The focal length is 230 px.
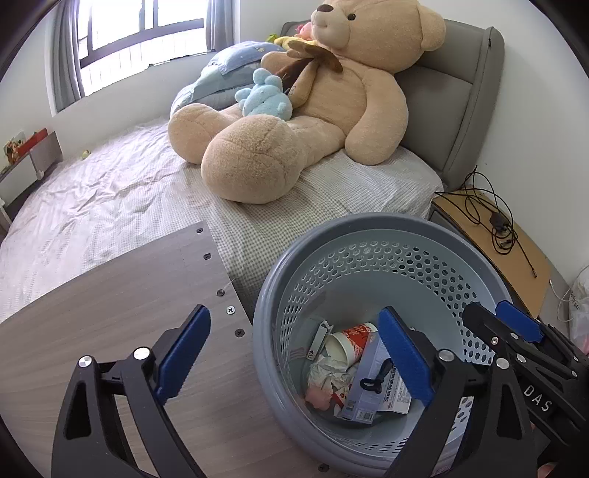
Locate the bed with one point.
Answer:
(110, 191)

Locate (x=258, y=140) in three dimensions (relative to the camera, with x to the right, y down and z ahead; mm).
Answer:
(-55, -161, 313)

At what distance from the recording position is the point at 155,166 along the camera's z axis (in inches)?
24.38

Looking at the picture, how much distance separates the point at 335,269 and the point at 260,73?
2.223 ft

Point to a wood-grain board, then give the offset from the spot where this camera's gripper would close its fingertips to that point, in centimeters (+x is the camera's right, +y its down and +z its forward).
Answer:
(110, 313), offset (-20.0, 3.8, 4.5)

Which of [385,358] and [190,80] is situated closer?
[385,358]

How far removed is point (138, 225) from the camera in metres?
0.415

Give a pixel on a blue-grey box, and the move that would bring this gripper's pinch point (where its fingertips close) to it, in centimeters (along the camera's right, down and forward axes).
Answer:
(372, 400), offset (11.2, 19.0, 12.7)

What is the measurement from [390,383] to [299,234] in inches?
12.18

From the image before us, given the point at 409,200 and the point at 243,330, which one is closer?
the point at 243,330

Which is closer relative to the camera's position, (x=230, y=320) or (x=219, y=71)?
(x=230, y=320)

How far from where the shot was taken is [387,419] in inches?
9.98

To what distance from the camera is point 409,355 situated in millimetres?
78

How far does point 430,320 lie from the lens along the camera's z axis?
27.5cm

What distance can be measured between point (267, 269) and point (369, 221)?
0.215 meters

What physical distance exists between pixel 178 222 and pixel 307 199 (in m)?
0.283

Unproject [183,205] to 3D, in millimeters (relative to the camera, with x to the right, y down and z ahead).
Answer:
(-252, -93, 460)

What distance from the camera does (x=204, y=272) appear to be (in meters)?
0.220

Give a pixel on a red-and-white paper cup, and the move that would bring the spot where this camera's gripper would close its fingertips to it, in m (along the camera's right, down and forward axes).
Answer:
[353, 339], offset (0.095, 0.117, 0.205)

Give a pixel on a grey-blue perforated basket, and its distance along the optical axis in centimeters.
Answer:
[368, 220], 23.8 centimeters

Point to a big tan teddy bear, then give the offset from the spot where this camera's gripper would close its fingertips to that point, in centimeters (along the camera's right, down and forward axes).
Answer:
(313, 110), offset (6.1, -48.2, 51.2)

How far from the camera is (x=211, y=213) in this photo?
45.4 centimetres

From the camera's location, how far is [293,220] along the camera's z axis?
448mm
